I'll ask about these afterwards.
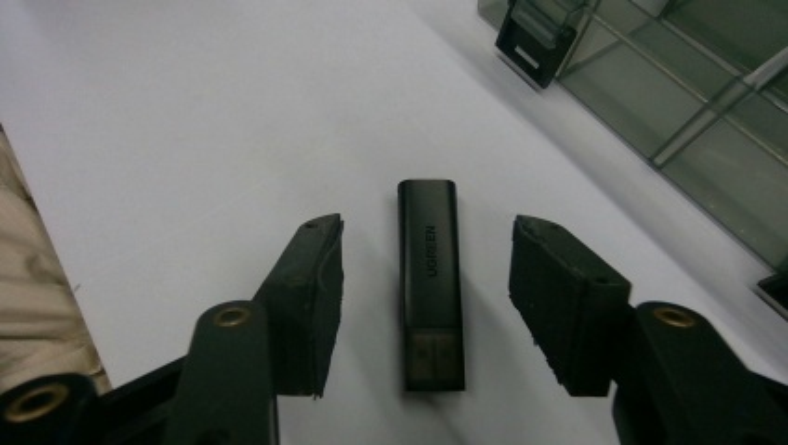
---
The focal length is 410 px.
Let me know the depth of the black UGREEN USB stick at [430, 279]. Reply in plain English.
The estimated depth of the black UGREEN USB stick at [430, 279] from the camera is 0.113 meters.
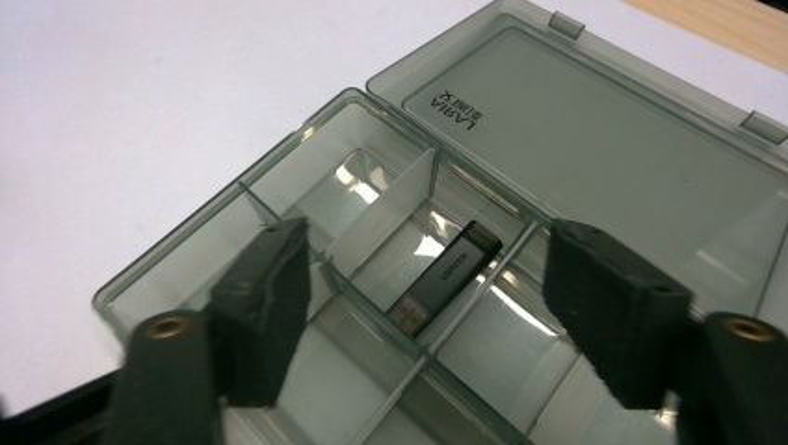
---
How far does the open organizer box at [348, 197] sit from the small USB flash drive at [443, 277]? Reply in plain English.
The open organizer box at [348, 197] lies at a distance from the small USB flash drive at [443, 277] of about 0.062 meters.
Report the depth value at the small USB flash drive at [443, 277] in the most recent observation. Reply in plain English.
The small USB flash drive at [443, 277] in the most recent observation sits 0.173 meters from the camera.
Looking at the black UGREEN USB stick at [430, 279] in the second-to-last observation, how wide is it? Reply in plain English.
For the black UGREEN USB stick at [430, 279] in the second-to-last observation, the width is 0.016 meters.
